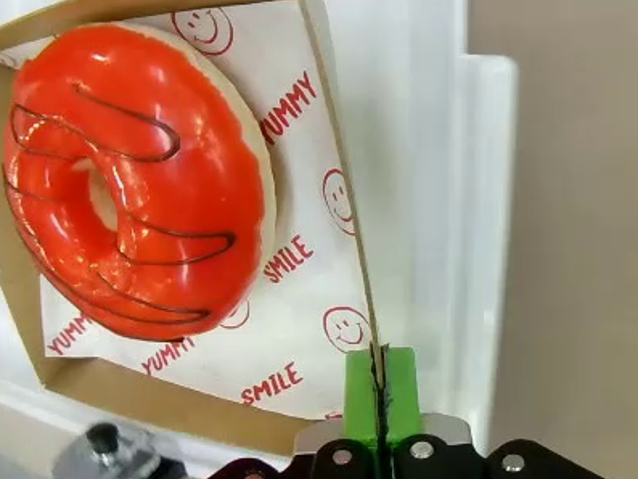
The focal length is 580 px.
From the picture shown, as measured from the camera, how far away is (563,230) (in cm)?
19.1

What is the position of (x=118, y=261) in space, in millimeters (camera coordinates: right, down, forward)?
(-54, 6, 149)

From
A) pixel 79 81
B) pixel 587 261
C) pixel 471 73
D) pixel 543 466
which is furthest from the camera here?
pixel 587 261

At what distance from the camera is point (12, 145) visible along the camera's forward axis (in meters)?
0.149

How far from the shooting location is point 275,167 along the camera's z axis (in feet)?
0.509

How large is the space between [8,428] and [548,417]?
328 mm

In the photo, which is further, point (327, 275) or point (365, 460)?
point (327, 275)

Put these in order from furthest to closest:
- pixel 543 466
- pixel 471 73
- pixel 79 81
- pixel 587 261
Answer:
pixel 587 261, pixel 471 73, pixel 79 81, pixel 543 466

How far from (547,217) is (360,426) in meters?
0.113

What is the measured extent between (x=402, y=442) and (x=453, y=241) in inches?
3.49

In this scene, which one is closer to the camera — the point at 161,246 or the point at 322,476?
the point at 322,476

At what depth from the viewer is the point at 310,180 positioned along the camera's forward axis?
0.154m

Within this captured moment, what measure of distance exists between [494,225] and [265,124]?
0.078 m

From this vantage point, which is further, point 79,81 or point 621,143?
point 621,143

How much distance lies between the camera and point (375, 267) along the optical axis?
209mm

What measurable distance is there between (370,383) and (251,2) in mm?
96

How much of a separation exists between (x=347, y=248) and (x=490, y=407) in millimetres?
108

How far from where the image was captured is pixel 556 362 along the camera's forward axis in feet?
0.677

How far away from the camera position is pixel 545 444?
218 mm

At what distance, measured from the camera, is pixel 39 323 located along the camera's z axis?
21.4 cm

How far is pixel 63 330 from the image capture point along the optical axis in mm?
214

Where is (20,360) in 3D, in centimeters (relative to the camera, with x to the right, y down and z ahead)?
(-17.1, 7.0, 29.8)

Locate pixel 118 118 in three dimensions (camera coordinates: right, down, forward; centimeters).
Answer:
(-4.8, -2.8, 13.1)
